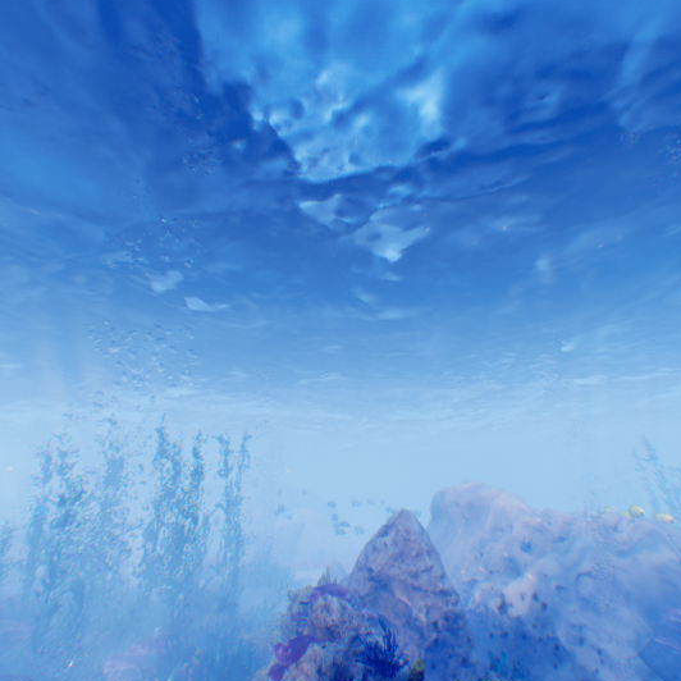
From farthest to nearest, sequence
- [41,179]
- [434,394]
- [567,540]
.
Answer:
[434,394] → [567,540] → [41,179]

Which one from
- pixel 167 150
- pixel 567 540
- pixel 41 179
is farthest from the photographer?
pixel 567 540

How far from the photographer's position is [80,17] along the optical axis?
6.71m

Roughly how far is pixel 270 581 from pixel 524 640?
14650 millimetres

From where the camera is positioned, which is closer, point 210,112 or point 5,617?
point 210,112

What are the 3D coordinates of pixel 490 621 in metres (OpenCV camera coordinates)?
(4.60, 8.55, 12.68)

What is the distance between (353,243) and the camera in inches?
518

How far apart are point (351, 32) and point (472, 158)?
4.22 meters

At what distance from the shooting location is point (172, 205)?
36.8 ft

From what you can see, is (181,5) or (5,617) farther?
(5,617)

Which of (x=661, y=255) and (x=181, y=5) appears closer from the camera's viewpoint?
(x=181, y=5)

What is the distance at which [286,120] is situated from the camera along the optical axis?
8.68 meters

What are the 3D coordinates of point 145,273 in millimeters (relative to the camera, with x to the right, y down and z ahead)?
(-6931, -2423, 14652)

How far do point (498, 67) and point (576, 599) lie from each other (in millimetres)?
14379

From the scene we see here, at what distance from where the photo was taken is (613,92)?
8147mm

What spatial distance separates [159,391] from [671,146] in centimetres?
3172

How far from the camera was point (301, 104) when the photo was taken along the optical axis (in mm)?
8304

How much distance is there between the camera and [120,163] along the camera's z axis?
9.74 meters

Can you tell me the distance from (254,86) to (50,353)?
21110 mm

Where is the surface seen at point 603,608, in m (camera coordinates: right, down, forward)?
(7.66, 7.77, 12.00)

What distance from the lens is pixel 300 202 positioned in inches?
441

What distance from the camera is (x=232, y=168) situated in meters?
9.95

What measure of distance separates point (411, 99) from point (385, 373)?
69.7 ft
